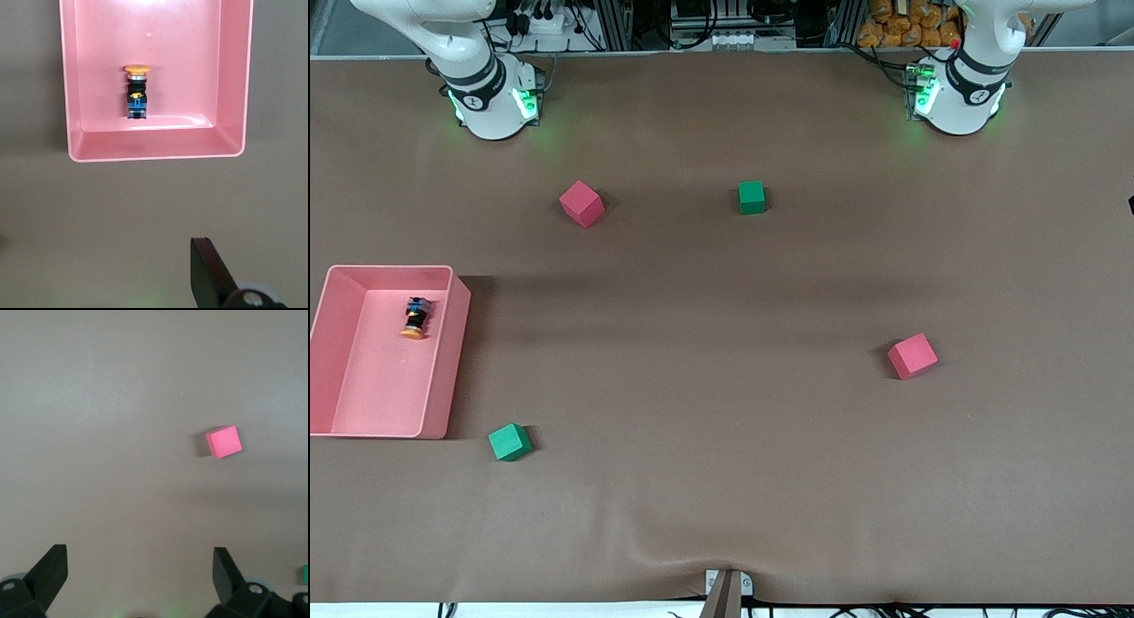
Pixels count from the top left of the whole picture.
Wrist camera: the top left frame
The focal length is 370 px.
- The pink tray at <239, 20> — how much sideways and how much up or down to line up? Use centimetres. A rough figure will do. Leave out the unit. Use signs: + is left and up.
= (-19, 14)
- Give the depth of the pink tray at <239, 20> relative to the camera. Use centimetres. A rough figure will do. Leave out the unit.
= 49
